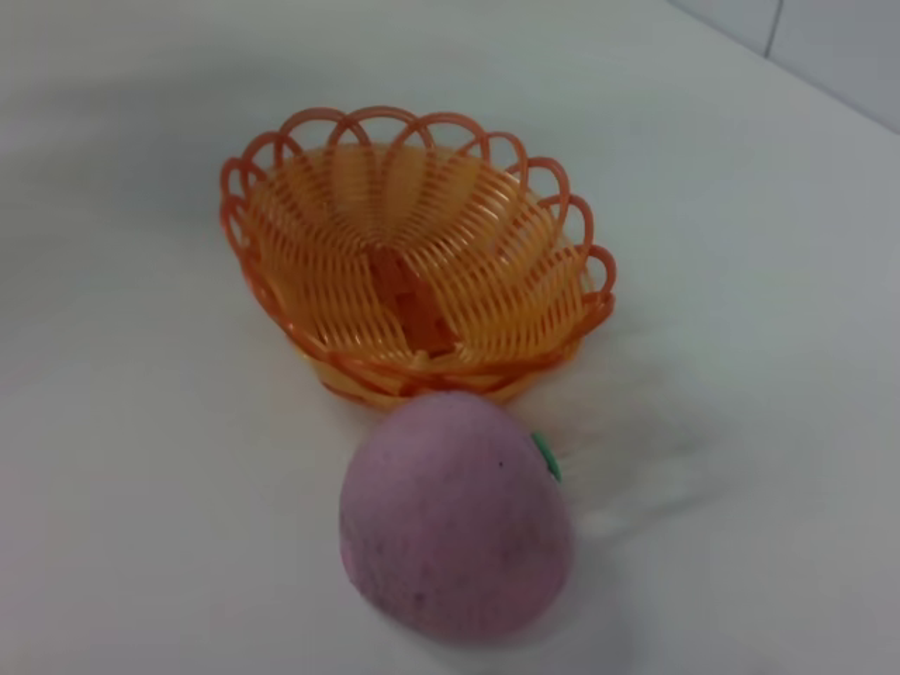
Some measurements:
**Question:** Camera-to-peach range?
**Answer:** 20.7 cm

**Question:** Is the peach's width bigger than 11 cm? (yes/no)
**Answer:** No

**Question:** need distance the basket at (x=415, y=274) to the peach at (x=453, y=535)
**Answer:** 14.4 cm

